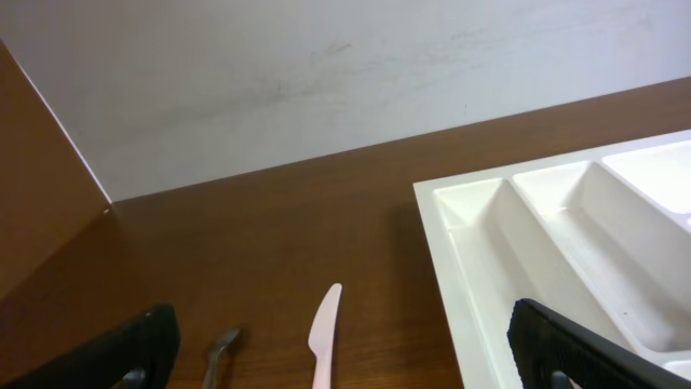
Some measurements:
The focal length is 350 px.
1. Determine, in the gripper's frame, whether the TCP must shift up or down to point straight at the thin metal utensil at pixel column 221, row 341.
It's down.
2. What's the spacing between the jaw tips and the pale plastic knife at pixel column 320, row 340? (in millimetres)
About 214 millimetres straight-line.
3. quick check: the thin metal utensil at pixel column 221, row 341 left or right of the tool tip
Left, no doubt.
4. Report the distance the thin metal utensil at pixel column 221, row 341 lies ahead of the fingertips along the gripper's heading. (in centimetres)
Estimated 14.8 centimetres.
